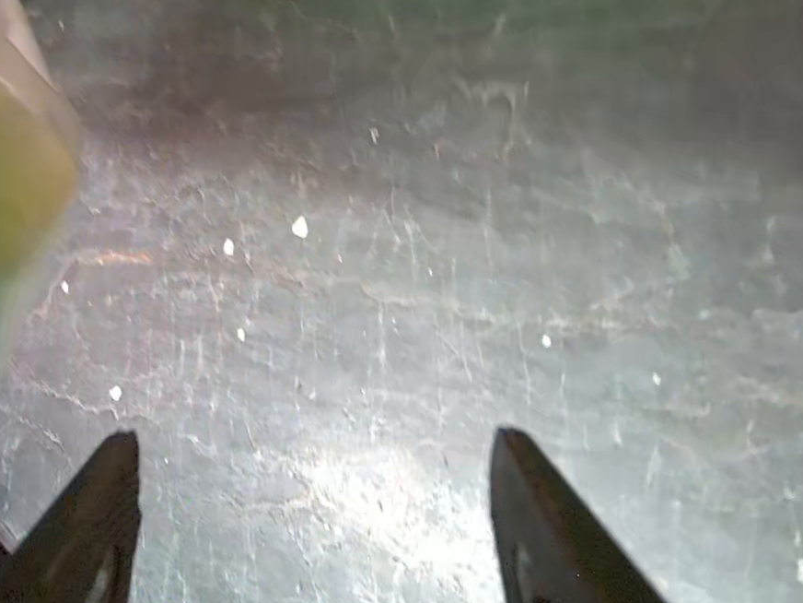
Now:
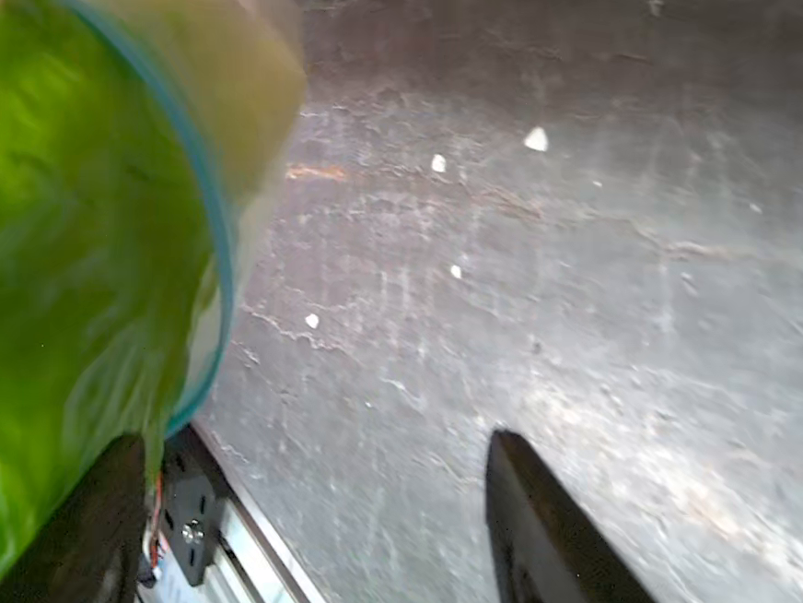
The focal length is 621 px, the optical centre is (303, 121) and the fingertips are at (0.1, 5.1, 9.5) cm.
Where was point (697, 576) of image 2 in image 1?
[402, 536]
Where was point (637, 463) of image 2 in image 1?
[365, 462]
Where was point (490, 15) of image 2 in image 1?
[268, 131]
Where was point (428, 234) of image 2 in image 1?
[219, 305]
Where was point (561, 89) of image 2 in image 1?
[316, 190]
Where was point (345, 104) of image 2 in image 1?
[152, 198]
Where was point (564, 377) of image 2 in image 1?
[318, 407]
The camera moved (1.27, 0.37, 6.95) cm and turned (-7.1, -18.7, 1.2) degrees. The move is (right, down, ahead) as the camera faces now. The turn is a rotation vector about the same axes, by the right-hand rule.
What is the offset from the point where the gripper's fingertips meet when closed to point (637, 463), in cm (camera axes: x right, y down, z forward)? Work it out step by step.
Same point in image 1: (365, 462)
Lens distortion: small, but non-square pixels can throw off triangulation
Depth by eye ≈ 20.1 cm
Right of the camera ≈ 10.8 cm
Down from the camera ≈ 10.3 cm
From the fingertips = (right, down, depth) − fingertips = (10.8, 10.3, 20.1) − (0.1, 5.1, 9.5) = (10.7, 5.2, 10.6) cm
Between the fingers? no
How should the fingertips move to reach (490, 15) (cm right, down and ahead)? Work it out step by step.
Same point in image 1: (268, 131)
Lens distortion: small, but non-square pixels can throw off triangulation
Depth by eye ≈ 26.0 cm
Right of the camera ≈ 7.8 cm
Down from the camera ≈ -4.2 cm
From the fingertips = (right, down, depth) − fingertips = (7.8, -4.2, 26.0) − (0.1, 5.1, 9.5) = (7.7, -9.3, 16.5) cm
Between the fingers? no
